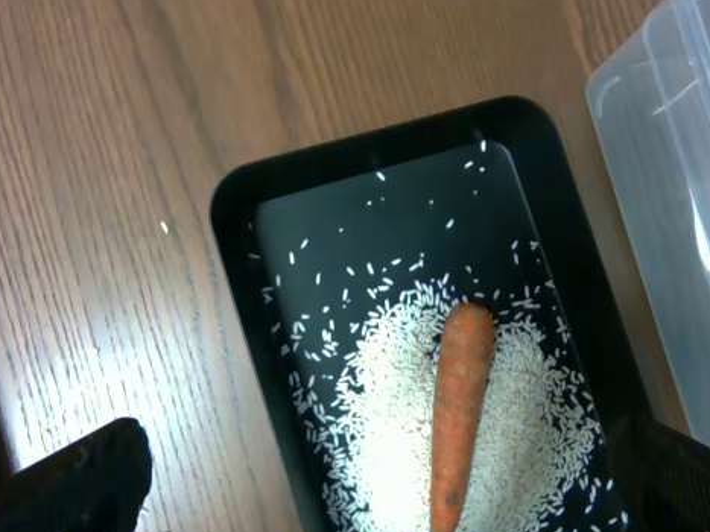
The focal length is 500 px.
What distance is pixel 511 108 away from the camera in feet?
0.88

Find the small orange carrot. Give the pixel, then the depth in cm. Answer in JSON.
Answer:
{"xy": [456, 397], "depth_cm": 25.6}

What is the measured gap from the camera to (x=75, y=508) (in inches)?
2.97

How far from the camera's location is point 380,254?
0.927 feet

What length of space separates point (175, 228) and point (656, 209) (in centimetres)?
26.7

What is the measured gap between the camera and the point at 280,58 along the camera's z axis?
11.48 inches

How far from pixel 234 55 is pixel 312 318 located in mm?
159

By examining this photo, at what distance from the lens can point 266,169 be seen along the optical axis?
0.833ft

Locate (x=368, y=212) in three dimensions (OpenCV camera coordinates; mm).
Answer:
(8, -31, 284)

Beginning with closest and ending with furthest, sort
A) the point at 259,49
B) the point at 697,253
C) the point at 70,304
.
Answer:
1. the point at 697,253
2. the point at 70,304
3. the point at 259,49

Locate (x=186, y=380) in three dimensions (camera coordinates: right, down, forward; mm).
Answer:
(-90, 62, 269)

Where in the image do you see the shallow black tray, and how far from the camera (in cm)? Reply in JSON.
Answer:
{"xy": [327, 245], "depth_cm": 28.1}

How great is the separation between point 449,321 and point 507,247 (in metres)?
0.06

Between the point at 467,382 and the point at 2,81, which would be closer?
the point at 467,382

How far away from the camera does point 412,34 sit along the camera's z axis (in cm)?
30.0

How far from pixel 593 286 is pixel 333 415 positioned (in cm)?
16.1

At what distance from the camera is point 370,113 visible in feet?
0.96

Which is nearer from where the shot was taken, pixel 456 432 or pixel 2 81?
pixel 456 432

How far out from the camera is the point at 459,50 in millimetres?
302
